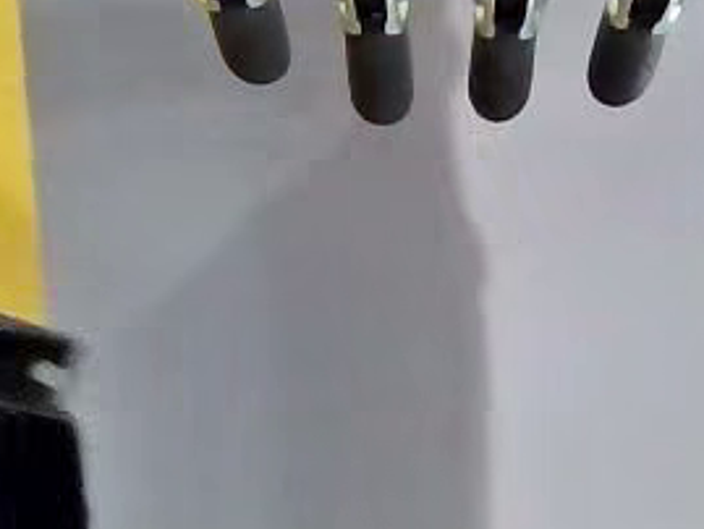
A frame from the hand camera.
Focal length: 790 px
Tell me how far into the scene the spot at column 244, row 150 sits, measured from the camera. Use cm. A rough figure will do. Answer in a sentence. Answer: The spot at column 244, row 150 appears at a camera distance of 73 cm.
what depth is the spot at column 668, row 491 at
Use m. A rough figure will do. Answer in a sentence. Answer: Looking through the camera, the spot at column 668, row 491 is about 0.70 m away.
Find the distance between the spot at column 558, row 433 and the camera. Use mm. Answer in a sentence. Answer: The z-distance from the camera to the spot at column 558, row 433 is 704 mm.
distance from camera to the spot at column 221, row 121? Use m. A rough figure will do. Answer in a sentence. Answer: In camera coordinates, the spot at column 221, row 121 has a depth of 0.73 m.
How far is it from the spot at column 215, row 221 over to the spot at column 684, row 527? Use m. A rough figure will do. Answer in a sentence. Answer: The Euclidean distance from the spot at column 215, row 221 to the spot at column 684, row 527 measures 0.50 m.
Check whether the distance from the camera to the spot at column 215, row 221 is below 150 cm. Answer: Yes
